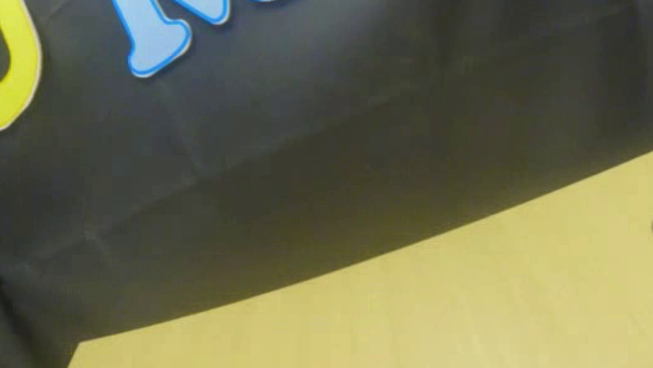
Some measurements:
Prompt: how far between the point at (627, 321) and the point at (500, 250)
[a] 182mm
[b] 101mm
Response: [a]

Prompt: distance from camera to the point at (118, 113)?
[a] 310mm
[b] 544mm
Response: [b]

Prompt: Work out how far the point at (173, 238) is from the camera's viewpoint.
[a] 295mm
[b] 641mm
Response: [b]

Prompt: What's the range from the camera to the point at (500, 250)?
[a] 594mm
[b] 416mm
[c] 846mm
[d] 1206mm
Response: [b]

Prompt: Which sits closer to the camera, the point at (435, 107) or the point at (627, 321), in this frame?
[a] the point at (627, 321)
[b] the point at (435, 107)
Response: [a]

Prompt: Depth comparison between the point at (337, 141) and the point at (621, 300): which is farther?
[a] the point at (621, 300)
[b] the point at (337, 141)
Response: [b]

Prompt: How far apart are the point at (118, 113) and the point at (435, 107) in real space, point to point?
[a] 137mm
[b] 250mm
[c] 832mm
[d] 456mm
Response: [d]

Prompt: Say how far the point at (337, 141) is from the point at (173, 238).
[a] 347mm
[b] 651mm
Response: [a]

